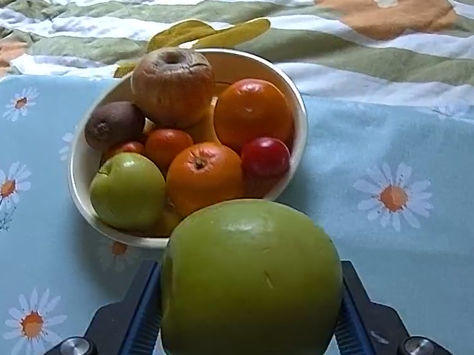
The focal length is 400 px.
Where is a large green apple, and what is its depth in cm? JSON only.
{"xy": [250, 279], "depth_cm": 9.9}
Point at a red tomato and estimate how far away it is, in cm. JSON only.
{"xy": [265, 155], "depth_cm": 26.6}
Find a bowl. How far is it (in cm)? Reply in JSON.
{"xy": [229, 65], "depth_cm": 36.0}
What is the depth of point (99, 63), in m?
0.770
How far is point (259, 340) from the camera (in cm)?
9.5
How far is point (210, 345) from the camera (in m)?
0.096
